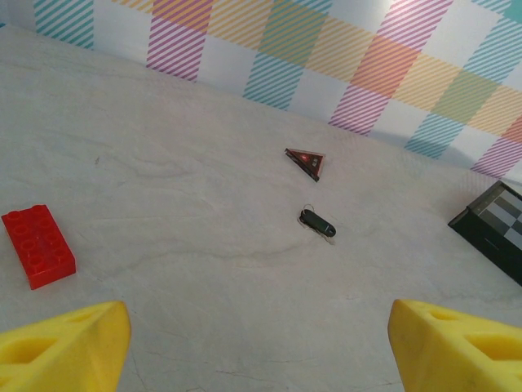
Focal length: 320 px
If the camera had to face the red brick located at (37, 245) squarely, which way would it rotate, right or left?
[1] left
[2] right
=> [1]
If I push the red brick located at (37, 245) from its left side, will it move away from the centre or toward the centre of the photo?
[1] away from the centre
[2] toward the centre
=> [2]
